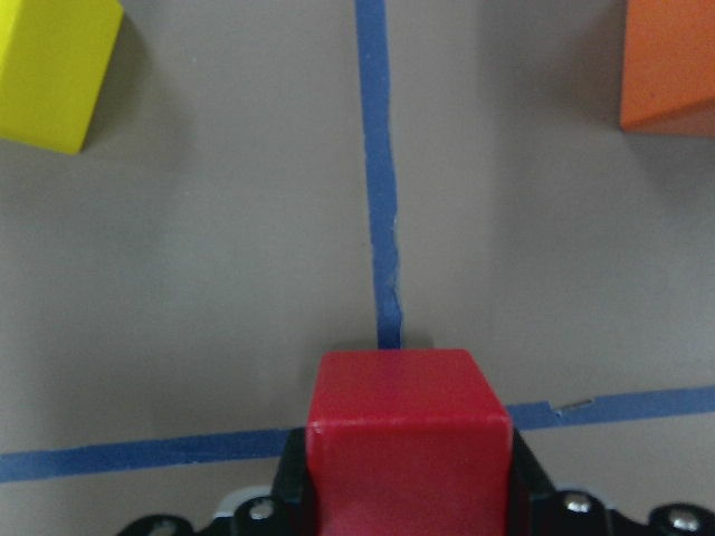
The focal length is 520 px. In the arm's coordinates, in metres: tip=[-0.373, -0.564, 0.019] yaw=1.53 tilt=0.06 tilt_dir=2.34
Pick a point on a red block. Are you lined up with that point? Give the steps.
Red block: at (409, 430)
Where the gripper would land: (400, 455)
Error right in the image ≈ -0.002 m
Error up in the image ≈ 0.021 m
Image right, in the arm's axes = (cos(yaw), sin(yaw)) = (cos(1.53), sin(1.53)) = (0.041, 0.999)
Image up, in the arm's axes = (-sin(yaw), cos(yaw)) = (-0.999, 0.041)
Move = error right * image right + error up * image up = -0.002 * (0.041, 0.999) + 0.021 * (-0.999, 0.041) = (-0.021, -0.001) m
New position = tip + move = (-0.373, -0.564) + (-0.021, -0.001) = (-0.394, -0.565) m
Length of the move = sqrt((-0.021)^2 + (-0.001)^2) = 0.021 m
Lined up (within 0.02 m)? 0.021 >= 0.02, so no
